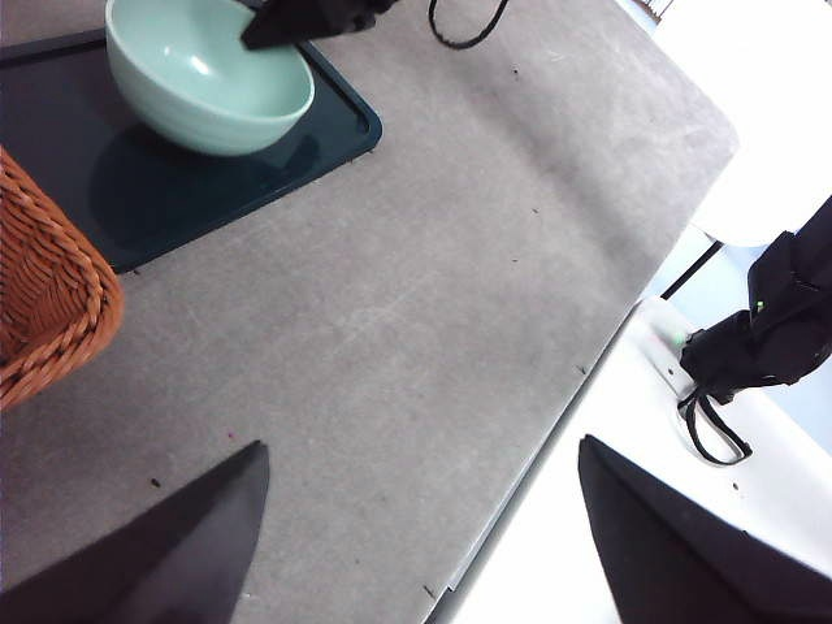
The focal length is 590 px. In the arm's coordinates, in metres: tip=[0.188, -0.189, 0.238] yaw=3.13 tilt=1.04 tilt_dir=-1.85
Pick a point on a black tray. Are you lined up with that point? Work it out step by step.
Black tray: at (143, 195)
Going straight down, the gripper lands at: (246, 618)
Gap right in the picture ≈ -0.104 m
Gap up in the picture ≈ 0.225 m
Picture right, in the arm's axes = (cos(yaw), sin(yaw)) = (cos(3.13), sin(3.13)) = (-1.000, 0.012)
Picture up, in the arm's axes = (-sin(yaw), cos(yaw)) = (-0.012, -1.000)
Move = gap right × picture right + gap up × picture up = -0.104 × (-1.000, 0.012) + 0.225 × (-0.012, -1.000) = (0.101, -0.226) m
Goal = tip + move = (0.188, -0.189) + (0.101, -0.226) = (0.289, -0.415) m
Distance to move = √(0.101² + (-0.226)²) = 0.248 m
Lined up (within 0.02 m)? 0.248 ≥ 0.02, so no
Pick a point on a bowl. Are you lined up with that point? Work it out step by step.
Bowl: at (217, 78)
Going straight down, the gripper lands at: (246, 618)
Gap right in the picture ≈ -0.082 m
Gap up in the picture ≈ 0.327 m
Picture right, in the arm's axes = (cos(yaw), sin(yaw)) = (cos(3.13), sin(3.13)) = (-1.000, 0.012)
Picture up, in the arm's axes = (-sin(yaw), cos(yaw)) = (-0.012, -1.000)
Move = gap right × picture right + gap up × picture up = -0.082 × (-1.000, 0.012) + 0.327 × (-0.012, -1.000) = (0.078, -0.328) m
Goal = tip + move = (0.188, -0.189) + (0.078, -0.328) = (0.266, -0.517) m
Distance to move = √(0.078² + (-0.328)²) = 0.337 m
Lined up (within 0.02 m)? 0.337 ≥ 0.02, so no
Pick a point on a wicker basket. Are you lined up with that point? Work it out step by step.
Wicker basket: at (61, 299)
Going straight down, the gripper lands at: (246, 618)
Gap right in the picture ≈ -0.113 m
Gap up in the picture ≈ 0.118 m
Picture right, in the arm's axes = (cos(yaw), sin(yaw)) = (cos(3.13), sin(3.13)) = (-1.000, 0.012)
Picture up, in the arm's axes = (-sin(yaw), cos(yaw)) = (-0.012, -1.000)
Move = gap right × picture right + gap up × picture up = -0.113 × (-1.000, 0.012) + 0.118 × (-0.012, -1.000) = (0.112, -0.119) m
Goal = tip + move = (0.188, -0.189) + (0.112, -0.119) = (0.300, -0.308) m
Distance to move = √(0.112² + (-0.119)²) = 0.163 m
Lined up (within 0.02 m)? 0.163 ≥ 0.02, so no
